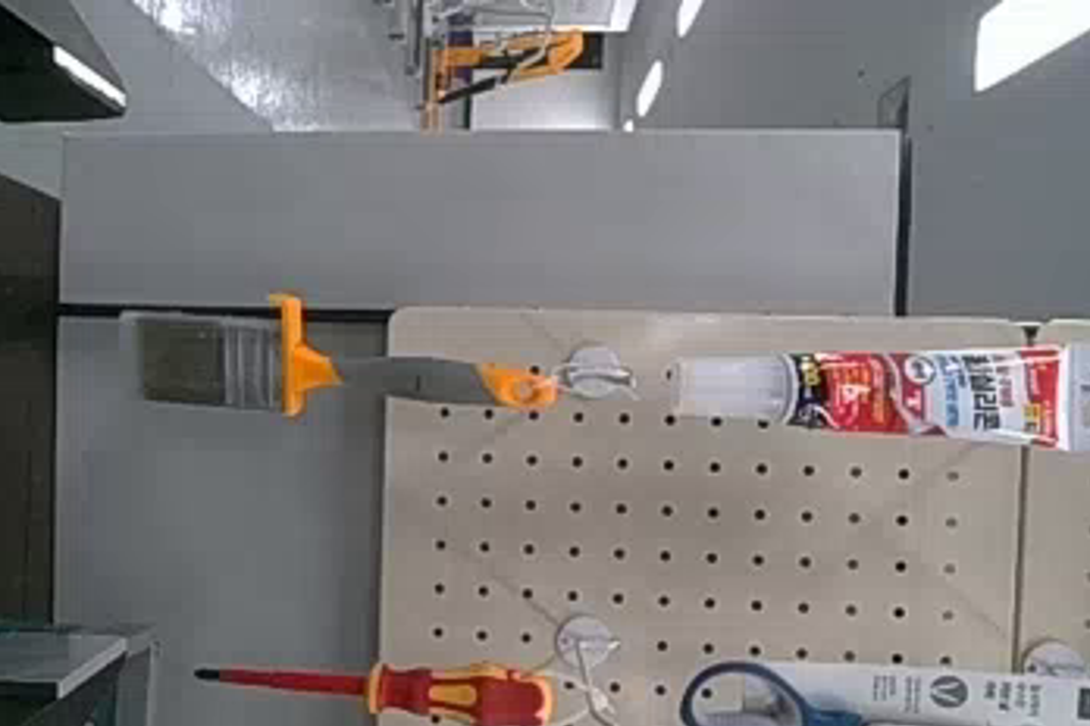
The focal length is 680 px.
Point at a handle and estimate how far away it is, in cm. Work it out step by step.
Position in the image: (487, 696)
Endpoints: (368, 696), (549, 696)
Apparent size = 549 - 368 = 181 px
Real size ~ 9.8 cm
Depth = focal length * real size / apparent size = 680 * 9.8 / 181 = 36.8 cm
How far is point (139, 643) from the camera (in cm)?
35.6
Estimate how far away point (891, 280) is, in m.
0.450
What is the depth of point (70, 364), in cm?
50.5
